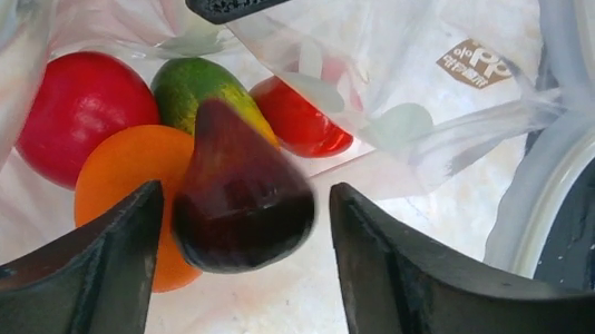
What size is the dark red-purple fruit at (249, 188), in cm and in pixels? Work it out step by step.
Real size ≈ 3.9 cm
Opposite edges: (228, 272), (263, 138)
Size in pixels = √((263 − 228)² + (272 − 138)²) = 138 px
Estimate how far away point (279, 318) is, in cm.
30.5
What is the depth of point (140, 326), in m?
0.128
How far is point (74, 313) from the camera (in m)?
0.079
